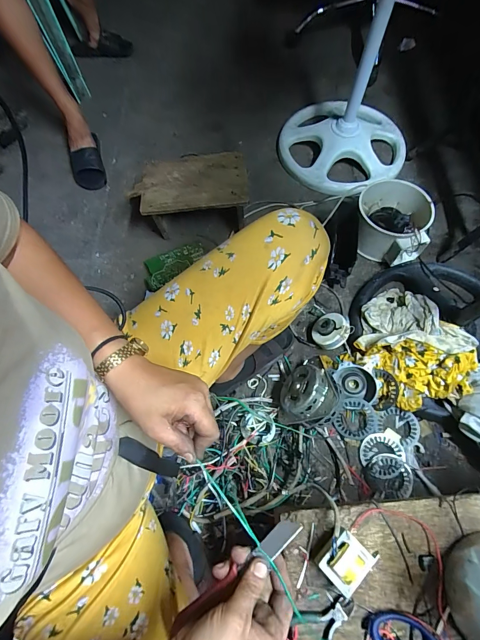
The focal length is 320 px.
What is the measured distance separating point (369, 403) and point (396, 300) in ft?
0.948

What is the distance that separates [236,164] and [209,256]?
0.523 meters

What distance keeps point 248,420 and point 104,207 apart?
0.784m

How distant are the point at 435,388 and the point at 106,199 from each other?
3.463 ft

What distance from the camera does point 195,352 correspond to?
467mm

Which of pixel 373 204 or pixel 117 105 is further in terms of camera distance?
pixel 117 105

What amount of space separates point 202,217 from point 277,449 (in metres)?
0.684

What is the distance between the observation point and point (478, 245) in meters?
0.945

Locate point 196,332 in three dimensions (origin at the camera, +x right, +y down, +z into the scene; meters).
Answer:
(-0.061, 0.017, 0.455)

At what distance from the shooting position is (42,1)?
37.51 inches

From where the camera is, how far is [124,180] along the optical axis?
1.084 metres

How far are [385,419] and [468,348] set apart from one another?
240 mm

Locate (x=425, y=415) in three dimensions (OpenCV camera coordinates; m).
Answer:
(0.439, 0.227, 0.764)

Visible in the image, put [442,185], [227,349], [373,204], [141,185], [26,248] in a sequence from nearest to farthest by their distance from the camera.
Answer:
[26,248], [227,349], [141,185], [373,204], [442,185]

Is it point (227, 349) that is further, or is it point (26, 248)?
point (227, 349)

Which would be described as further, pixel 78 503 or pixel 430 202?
pixel 430 202

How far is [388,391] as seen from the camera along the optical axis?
0.744 meters

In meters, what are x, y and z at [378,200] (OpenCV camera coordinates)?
(0.415, -0.358, 0.967)

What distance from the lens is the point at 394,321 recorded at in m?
0.800

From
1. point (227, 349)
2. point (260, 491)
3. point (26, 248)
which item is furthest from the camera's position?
point (260, 491)

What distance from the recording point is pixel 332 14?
4.066 feet

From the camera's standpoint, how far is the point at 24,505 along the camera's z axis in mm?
226

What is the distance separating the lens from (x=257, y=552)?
12.37 inches
